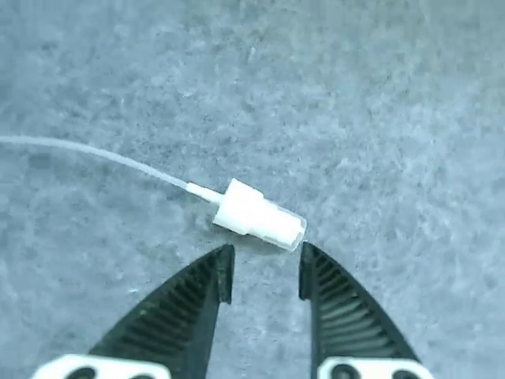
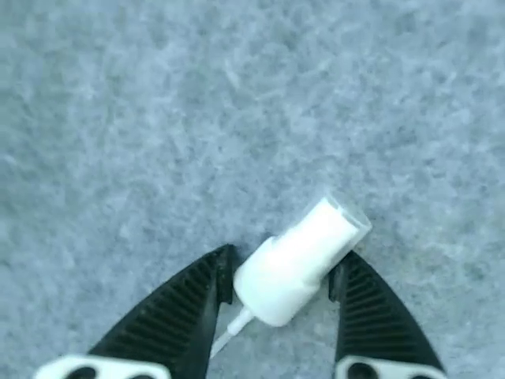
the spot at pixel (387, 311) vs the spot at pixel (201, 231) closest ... the spot at pixel (387, 311)
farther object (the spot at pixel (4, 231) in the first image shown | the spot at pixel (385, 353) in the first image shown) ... the spot at pixel (4, 231) in the first image shown
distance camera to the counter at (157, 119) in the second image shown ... 10 cm
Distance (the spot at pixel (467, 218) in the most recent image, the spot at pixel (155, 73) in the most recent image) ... 10 cm
